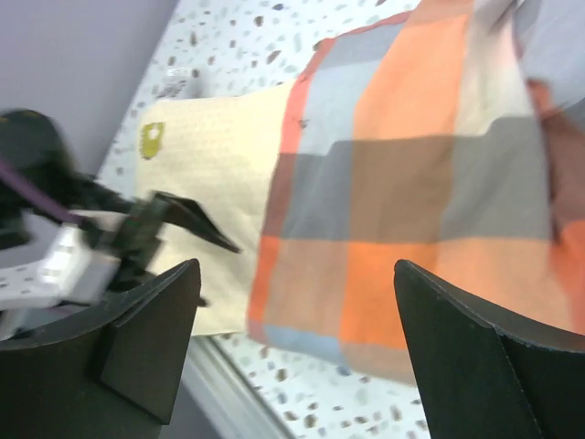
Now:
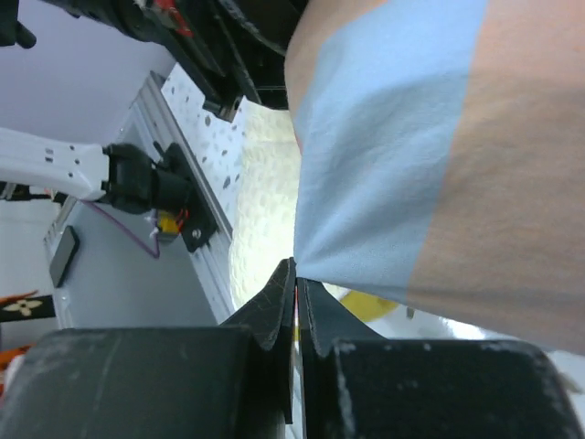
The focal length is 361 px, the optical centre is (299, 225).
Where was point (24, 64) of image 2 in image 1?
out of view
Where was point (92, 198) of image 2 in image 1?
[54, 303]
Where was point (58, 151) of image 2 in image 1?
[19, 273]
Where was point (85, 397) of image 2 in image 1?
on the gripper
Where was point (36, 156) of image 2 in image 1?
[0, 283]
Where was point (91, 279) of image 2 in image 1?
hidden
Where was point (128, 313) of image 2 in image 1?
hidden
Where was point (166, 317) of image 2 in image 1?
hidden
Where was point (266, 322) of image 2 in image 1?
on the gripper
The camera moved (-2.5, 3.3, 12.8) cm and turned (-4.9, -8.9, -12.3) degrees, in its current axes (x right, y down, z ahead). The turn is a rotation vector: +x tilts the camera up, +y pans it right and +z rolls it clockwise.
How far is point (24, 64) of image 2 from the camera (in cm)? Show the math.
Same point in image 1: out of view, so can't triangulate
Depth by eye ~ 59.7 cm
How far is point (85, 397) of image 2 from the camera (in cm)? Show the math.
Same point in image 1: it moves with the camera, so can't triangulate
Depth by eye ~ 3.0 cm
